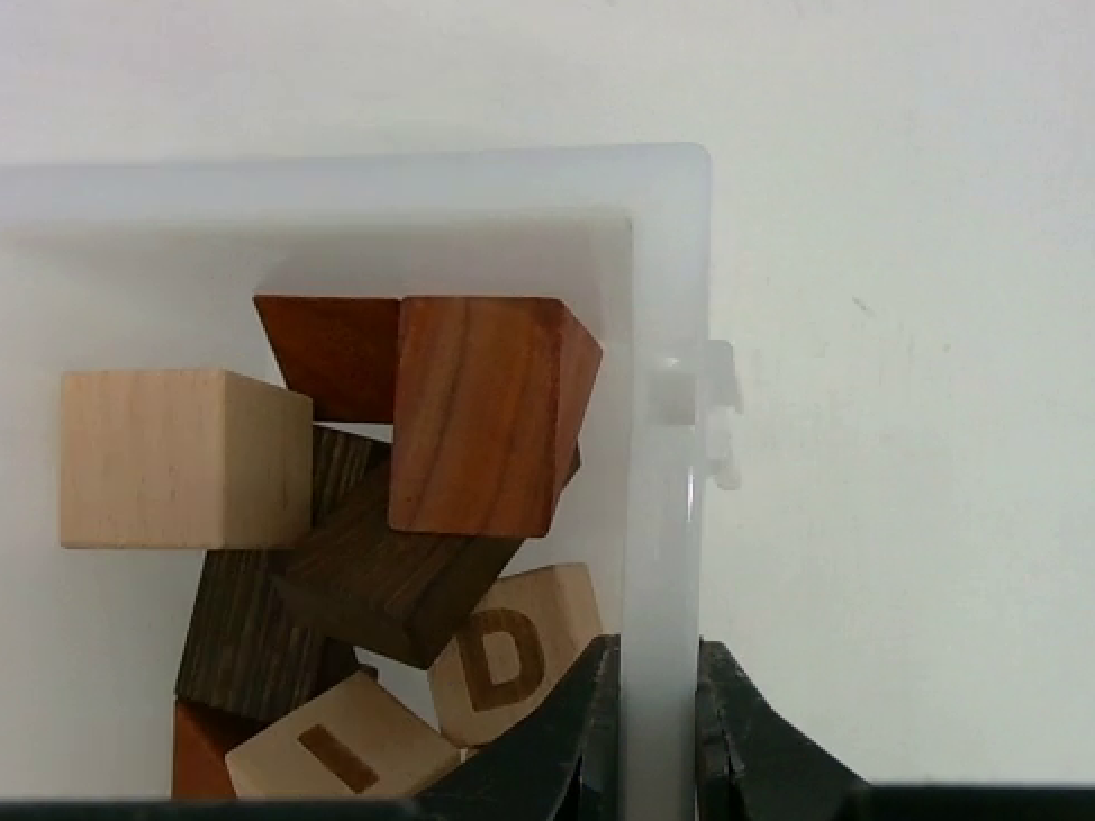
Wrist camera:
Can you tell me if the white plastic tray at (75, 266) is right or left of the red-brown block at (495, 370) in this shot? Left
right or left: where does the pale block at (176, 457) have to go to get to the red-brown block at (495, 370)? Right
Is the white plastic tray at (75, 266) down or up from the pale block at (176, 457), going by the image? Up
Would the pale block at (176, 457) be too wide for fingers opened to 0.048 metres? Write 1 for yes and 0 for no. 0
